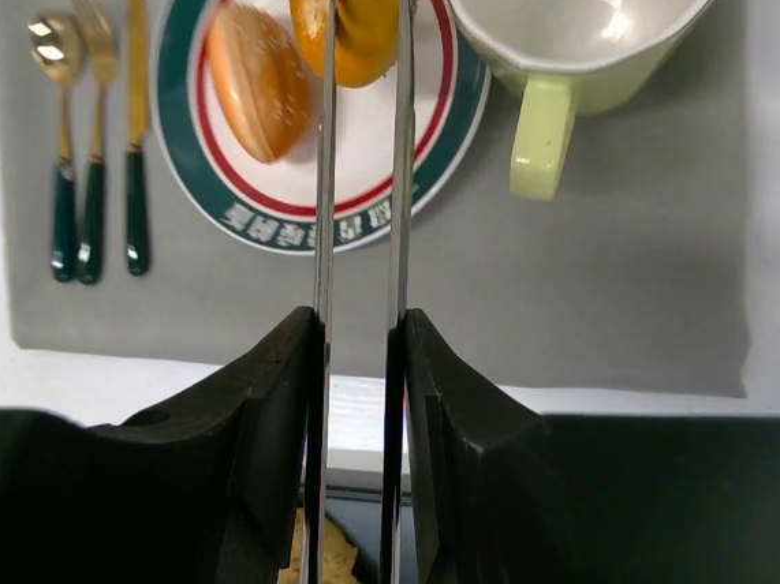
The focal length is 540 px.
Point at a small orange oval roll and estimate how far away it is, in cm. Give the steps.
Location: (260, 75)
Endpoints: (230, 4), (288, 149)
Apparent span = √((288 - 230)² + (149 - 4)²) = 156 px
Physical span ≈ 7.6 cm
Distance from the camera = focal length × physical span / apparent span = 540 × 7.6 / 156 = 26.3 cm
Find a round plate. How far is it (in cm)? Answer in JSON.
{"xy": [262, 202], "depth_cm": 30.8}
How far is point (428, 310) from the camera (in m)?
0.282
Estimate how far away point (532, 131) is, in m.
0.173
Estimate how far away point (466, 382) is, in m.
0.092
